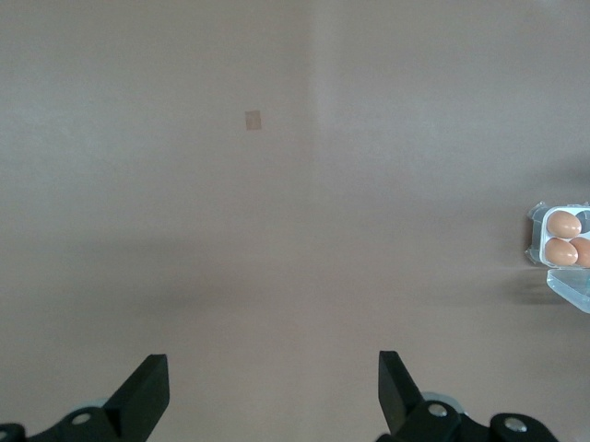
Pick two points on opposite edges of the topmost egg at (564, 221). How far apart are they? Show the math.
Physical span ≈ 4.3 cm
Opposite edges: (564, 211), (564, 238)
Span in pixels = 238 − 211 = 27 px
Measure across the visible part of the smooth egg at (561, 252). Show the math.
Physical span ≈ 4.2 cm
Opposite edges: (561, 239), (561, 265)
Span in pixels = 265 − 239 = 26 px
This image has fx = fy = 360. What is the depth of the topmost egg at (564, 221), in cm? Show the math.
Depth = focal length × physical span ÷ span in pixels = 360 × 4.3 ÷ 27 = 57.3 cm
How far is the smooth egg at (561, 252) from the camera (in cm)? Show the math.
Depth = focal length × physical span ÷ span in pixels = 360 × 4.2 ÷ 26 = 58.2 cm
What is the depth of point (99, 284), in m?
0.595
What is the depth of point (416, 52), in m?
0.561
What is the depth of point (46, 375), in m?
0.613
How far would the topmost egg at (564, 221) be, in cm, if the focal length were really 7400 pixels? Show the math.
Depth = focal length × physical span ÷ span in pixels = 7400 × 4.3 ÷ 27 = 1178.5 cm
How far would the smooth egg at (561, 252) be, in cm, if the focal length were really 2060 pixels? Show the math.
Depth = focal length × physical span ÷ span in pixels = 2060 × 4.2 ÷ 26 = 332.8 cm
